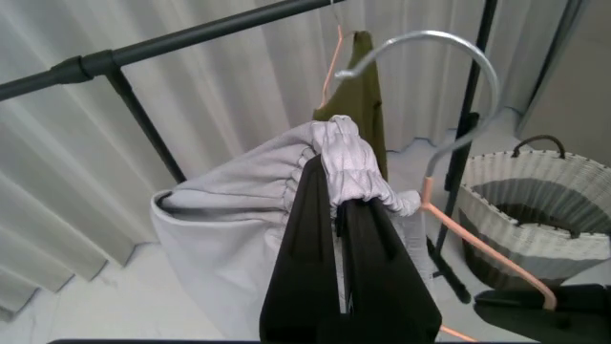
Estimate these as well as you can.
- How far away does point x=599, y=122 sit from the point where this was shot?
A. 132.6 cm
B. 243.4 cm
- A
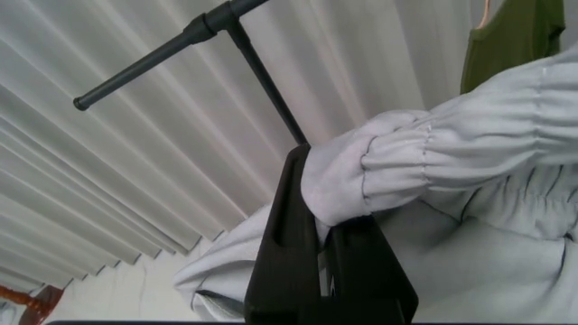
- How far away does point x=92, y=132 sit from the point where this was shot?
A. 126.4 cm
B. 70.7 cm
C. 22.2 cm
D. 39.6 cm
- A
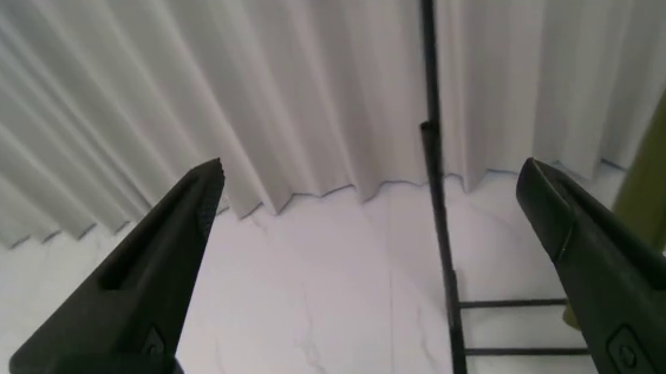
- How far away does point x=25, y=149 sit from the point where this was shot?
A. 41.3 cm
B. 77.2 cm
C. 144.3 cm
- C
